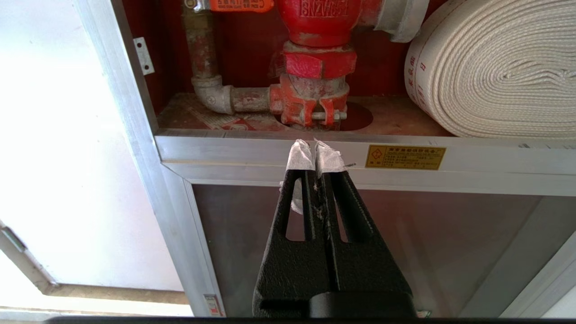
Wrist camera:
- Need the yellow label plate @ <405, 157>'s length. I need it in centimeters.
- Best guess, 9.4 centimeters.
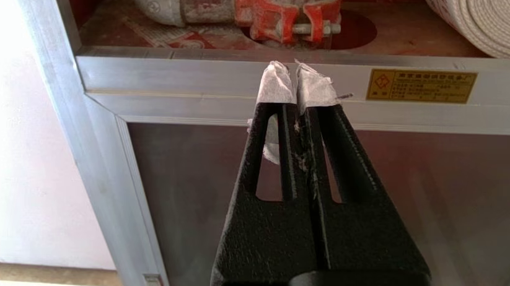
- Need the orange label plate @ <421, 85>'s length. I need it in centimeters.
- Best guess, 9.4 centimeters.
